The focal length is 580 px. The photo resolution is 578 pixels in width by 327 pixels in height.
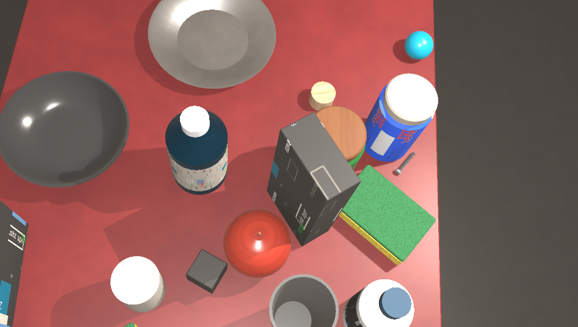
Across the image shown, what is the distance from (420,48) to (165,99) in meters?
0.354

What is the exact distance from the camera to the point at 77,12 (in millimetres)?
806

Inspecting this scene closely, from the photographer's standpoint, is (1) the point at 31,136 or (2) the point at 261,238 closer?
(2) the point at 261,238

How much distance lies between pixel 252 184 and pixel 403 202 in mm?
191

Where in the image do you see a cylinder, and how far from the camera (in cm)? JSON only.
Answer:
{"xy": [322, 95], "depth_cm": 77.3}

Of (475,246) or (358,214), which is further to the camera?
(475,246)

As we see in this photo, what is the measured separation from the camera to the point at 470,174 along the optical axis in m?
1.797

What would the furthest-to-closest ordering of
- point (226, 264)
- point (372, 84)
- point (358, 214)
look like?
1. point (372, 84)
2. point (358, 214)
3. point (226, 264)

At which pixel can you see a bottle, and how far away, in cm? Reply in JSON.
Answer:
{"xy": [379, 306], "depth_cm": 58.5}

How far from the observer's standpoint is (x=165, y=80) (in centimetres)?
78.3

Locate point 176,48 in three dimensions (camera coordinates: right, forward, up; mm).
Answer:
(-153, 797, 158)

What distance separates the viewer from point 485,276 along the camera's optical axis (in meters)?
1.685

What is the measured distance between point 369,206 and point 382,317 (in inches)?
6.53

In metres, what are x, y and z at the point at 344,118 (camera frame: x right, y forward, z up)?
(0.063, 0.664, 0.051)

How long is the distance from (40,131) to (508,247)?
1.409 m

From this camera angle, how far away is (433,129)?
0.799 meters

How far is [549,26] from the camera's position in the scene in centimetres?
203.4

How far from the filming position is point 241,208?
730mm

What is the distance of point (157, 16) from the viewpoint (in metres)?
0.795

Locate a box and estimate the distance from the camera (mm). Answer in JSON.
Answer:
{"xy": [309, 178], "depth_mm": 559}
